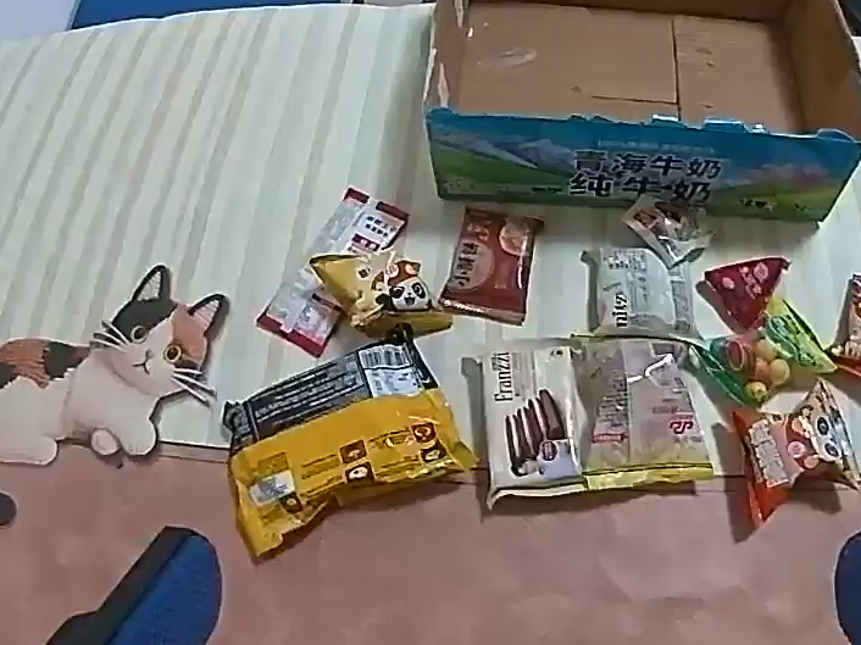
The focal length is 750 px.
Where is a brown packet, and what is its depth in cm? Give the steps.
Position in the image: (494, 266)
Edges: (452, 257), (529, 272)
Apparent size = sqrt((529 - 452)**2 + (272 - 257)**2) = 78 px
True size ~ 5.9 cm
Depth = focal length * true size / apparent size = 750 * 5.9 / 78 = 56.7 cm
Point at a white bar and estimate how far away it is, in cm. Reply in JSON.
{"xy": [634, 290], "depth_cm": 53.8}
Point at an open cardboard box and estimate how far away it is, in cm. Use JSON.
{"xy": [644, 59], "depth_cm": 68.1}
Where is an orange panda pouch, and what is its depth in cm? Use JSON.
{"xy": [796, 449], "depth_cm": 46.5}
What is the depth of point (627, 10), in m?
0.718
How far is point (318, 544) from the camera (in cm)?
47.0
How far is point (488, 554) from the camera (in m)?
0.471
